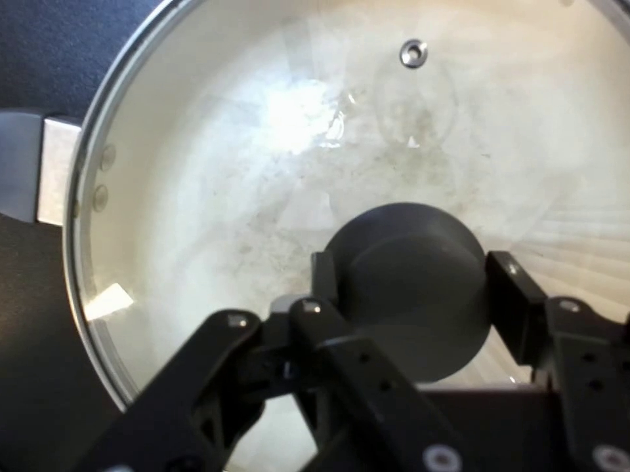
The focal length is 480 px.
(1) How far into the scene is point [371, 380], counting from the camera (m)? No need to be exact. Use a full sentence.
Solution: Point [371, 380] lies at roughly 0.09 meters from the camera.
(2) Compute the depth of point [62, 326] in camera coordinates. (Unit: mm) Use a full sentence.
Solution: Seen from the camera, point [62, 326] lies at a depth of 300 millimeters.
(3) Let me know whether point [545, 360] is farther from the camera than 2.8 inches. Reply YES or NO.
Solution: YES
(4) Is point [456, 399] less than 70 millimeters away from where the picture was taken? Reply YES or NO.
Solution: NO
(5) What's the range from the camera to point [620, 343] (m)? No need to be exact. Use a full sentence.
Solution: Point [620, 343] appears at a camera distance of 0.12 meters.
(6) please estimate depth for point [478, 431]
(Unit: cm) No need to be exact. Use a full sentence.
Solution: Seen from the camera, point [478, 431] lies at a depth of 8 centimeters.
